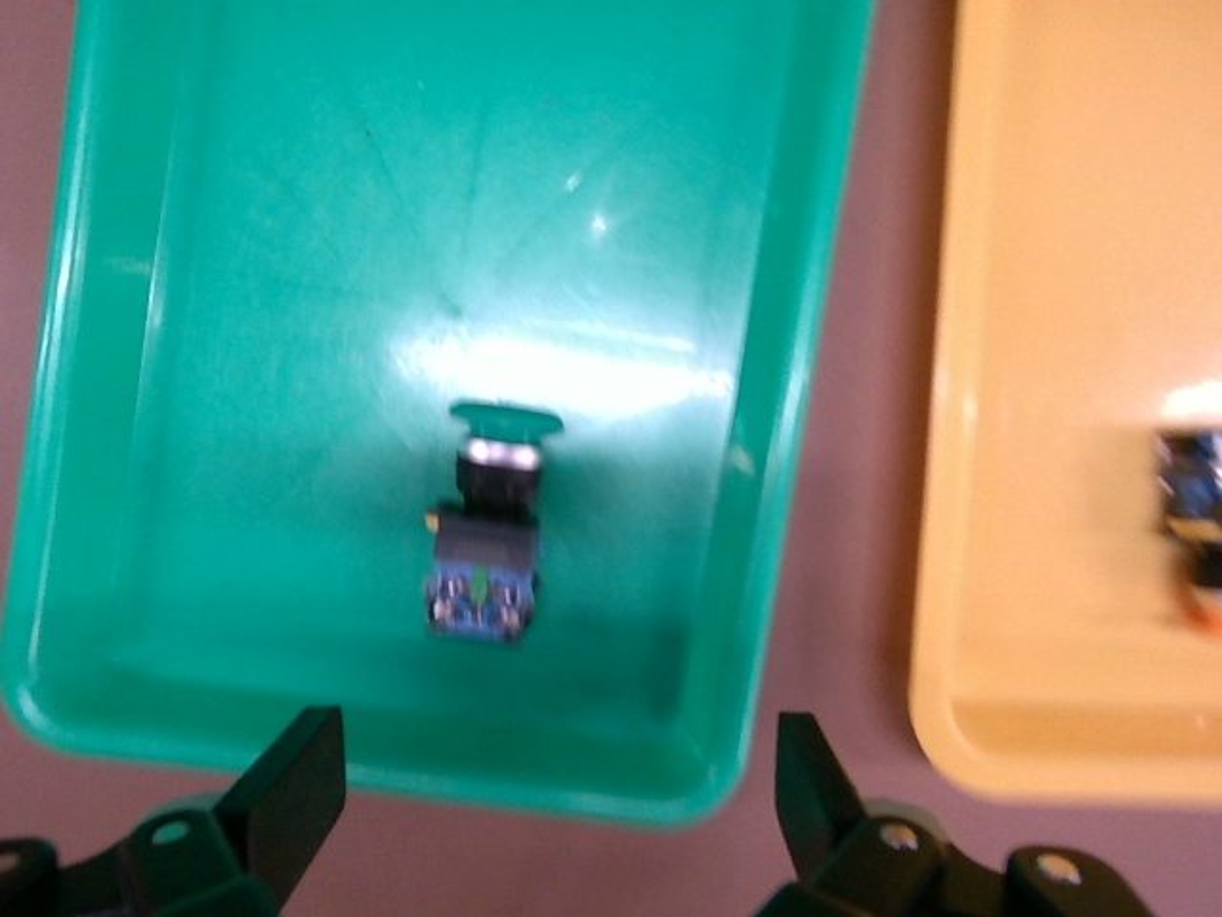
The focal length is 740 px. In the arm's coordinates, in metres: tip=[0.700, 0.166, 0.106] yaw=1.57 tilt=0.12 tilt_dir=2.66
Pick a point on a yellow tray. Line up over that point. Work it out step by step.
Yellow tray: at (1066, 682)
Where the gripper would land: (568, 618)
Gap right in the image ≈ 0.194 m
Gap up in the image ≈ -0.031 m
Image right, in the arm's axes = (cos(yaw), sin(yaw)) = (cos(1.57), sin(1.57)) = (0.001, 1.000)
Image up, in the arm's axes = (-sin(yaw), cos(yaw)) = (-1.000, 0.001)
Move = gap right * image right + gap up * image up = 0.194 * (0.001, 1.000) + (-0.031) * (-1.000, 0.001) = (0.031, 0.194) m
Target = tip + move = (0.700, 0.166) + (0.031, 0.194) = (0.731, 0.360) m
Length of the move = sqrt(0.031^2 + 0.194^2) = 0.196 m
Lined up already (within 0.02 m)? 0.196 >= 0.02, so no
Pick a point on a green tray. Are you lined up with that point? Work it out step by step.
Green tray: at (346, 218)
Where the gripper would land: (568, 618)
Gap right in the image ≈ -0.077 m
Gap up in the image ≈ 0.145 m
Image right, in the arm's axes = (cos(yaw), sin(yaw)) = (cos(1.57), sin(1.57)) = (0.001, 1.000)
Image up, in the arm's axes = (-sin(yaw), cos(yaw)) = (-1.000, 0.001)
Move = gap right * image right + gap up * image up = -0.077 * (0.001, 1.000) + 0.145 * (-1.000, 0.001) = (-0.145, -0.077) m
Target = tip + move = (0.700, 0.166) + (-0.145, -0.077) = (0.555, 0.089) m
Length of the move = sqrt((-0.145)^2 + (-0.077)^2) = 0.164 m
Lined up (within 0.02 m)? 0.164 >= 0.02, so no
